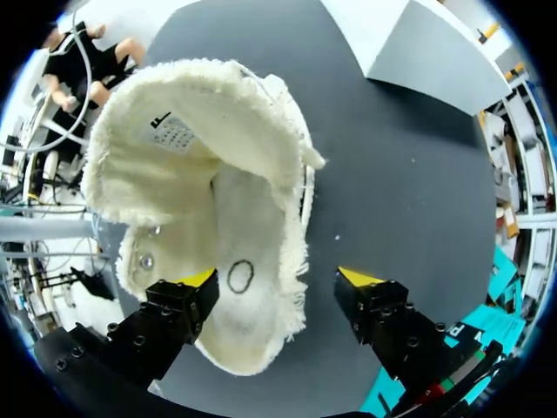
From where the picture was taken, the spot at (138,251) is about 0.072 m away.
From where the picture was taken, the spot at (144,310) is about 0.056 m away.
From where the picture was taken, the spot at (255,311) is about 0.150 m away.
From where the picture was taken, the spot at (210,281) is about 0.099 m away.
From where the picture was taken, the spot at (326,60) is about 0.179 m away.
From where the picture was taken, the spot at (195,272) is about 0.123 m away.
